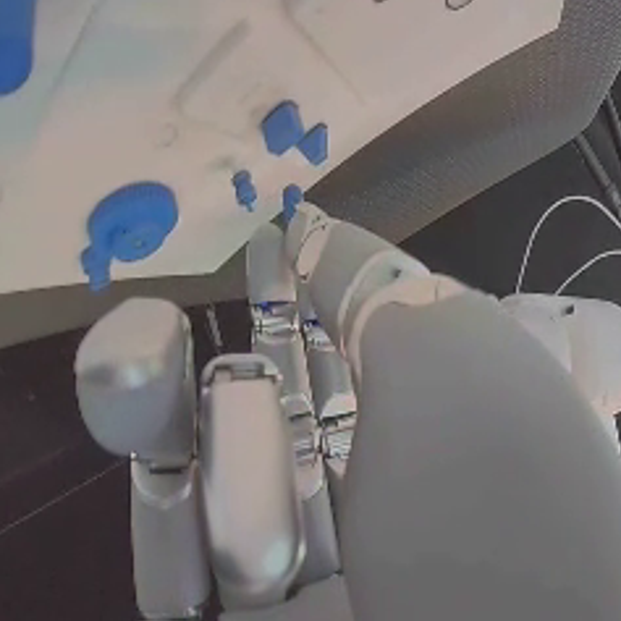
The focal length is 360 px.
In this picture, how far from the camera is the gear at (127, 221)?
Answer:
~21.6 cm.
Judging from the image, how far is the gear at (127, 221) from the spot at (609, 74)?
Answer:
~51.8 cm.
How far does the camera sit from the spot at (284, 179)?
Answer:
~29.9 cm.
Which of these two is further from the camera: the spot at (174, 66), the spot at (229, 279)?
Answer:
The spot at (229, 279).
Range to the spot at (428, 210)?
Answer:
~60.9 cm.
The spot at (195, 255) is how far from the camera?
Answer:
~34.7 cm.
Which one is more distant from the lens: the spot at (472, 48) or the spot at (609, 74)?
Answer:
The spot at (609, 74).
